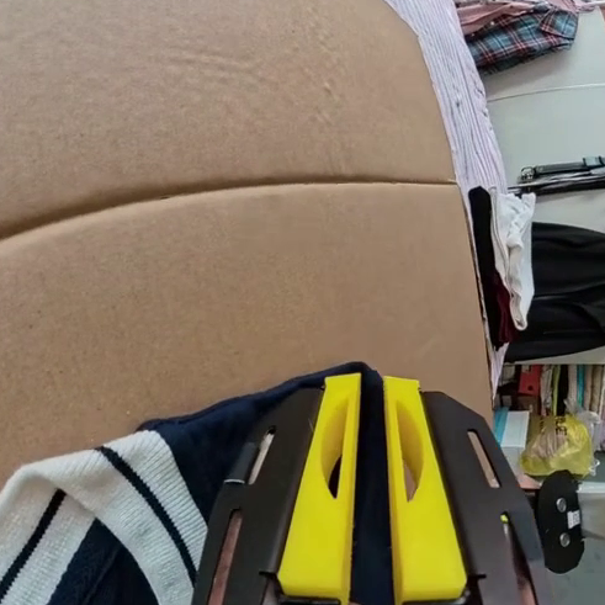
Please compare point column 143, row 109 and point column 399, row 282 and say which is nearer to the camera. Point column 143, row 109
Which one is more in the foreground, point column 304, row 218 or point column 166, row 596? Point column 166, row 596
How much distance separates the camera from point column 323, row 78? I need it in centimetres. 29.3cm
